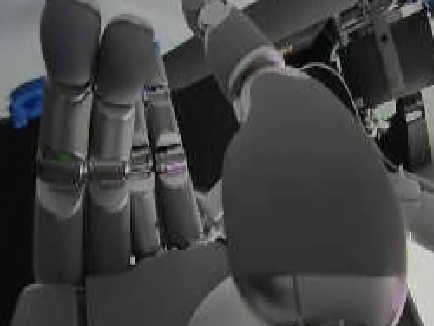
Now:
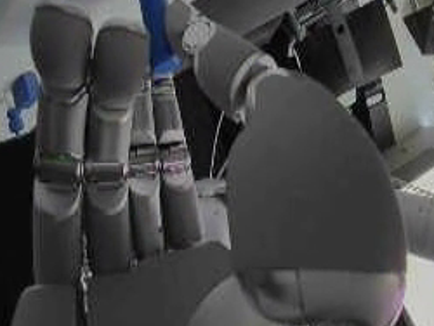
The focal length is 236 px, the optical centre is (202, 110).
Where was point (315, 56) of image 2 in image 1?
[356, 63]
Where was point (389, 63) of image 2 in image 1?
[431, 78]
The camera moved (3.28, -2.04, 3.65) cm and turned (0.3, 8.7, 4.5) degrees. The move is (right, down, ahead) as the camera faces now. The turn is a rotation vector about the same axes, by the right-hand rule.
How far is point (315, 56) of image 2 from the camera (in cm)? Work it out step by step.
Same point in image 1: (356, 63)
Lens distortion: too large to triangulate
Depth ≈ 116.0 cm
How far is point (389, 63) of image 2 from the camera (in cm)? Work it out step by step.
Same point in image 1: (431, 78)
Lens distortion: too large to triangulate
Depth ≈ 89.5 cm
